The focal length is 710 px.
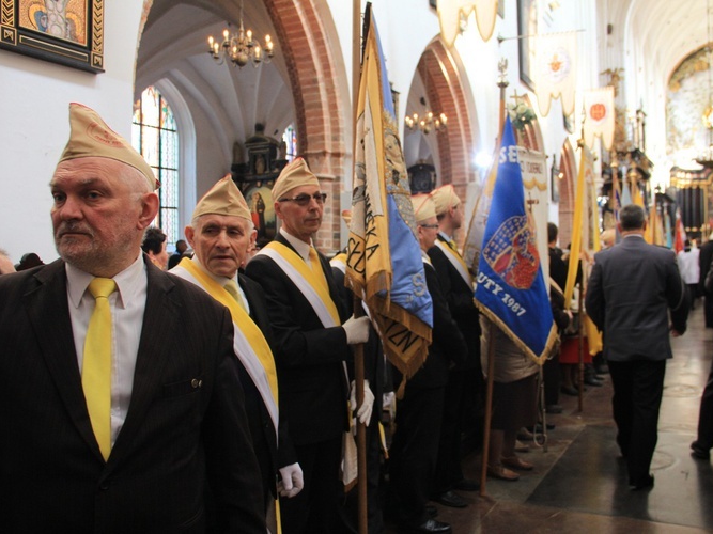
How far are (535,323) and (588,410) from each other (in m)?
2.59

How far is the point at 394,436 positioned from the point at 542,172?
94.1 inches

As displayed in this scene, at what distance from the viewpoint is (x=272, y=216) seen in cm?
1605

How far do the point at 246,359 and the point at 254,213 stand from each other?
1378 centimetres

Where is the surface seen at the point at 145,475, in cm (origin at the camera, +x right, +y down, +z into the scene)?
(-45, 45, 153)

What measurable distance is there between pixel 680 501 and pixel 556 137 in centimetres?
1454

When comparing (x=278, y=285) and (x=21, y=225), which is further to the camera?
(x=21, y=225)

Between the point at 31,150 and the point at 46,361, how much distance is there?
3464 millimetres

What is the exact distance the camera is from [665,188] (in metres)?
36.7

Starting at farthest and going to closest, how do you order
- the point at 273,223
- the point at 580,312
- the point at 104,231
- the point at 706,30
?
the point at 706,30, the point at 273,223, the point at 580,312, the point at 104,231

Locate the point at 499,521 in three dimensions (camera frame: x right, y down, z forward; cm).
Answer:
(80, 142, 395)

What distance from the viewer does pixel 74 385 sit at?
1488 mm

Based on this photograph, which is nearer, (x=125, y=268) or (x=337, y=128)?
(x=125, y=268)

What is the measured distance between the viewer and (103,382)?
1.54 metres

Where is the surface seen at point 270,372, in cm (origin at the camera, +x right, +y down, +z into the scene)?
(-29, 36, 246)

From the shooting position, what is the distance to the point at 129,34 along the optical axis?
523 centimetres

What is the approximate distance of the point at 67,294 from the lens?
1599 mm

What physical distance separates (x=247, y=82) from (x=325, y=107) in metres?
8.90

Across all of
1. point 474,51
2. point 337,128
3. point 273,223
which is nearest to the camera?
point 337,128

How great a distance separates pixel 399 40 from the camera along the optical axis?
953 cm

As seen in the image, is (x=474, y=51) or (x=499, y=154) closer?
(x=499, y=154)

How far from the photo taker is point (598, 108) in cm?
1823

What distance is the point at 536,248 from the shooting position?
4.85 metres
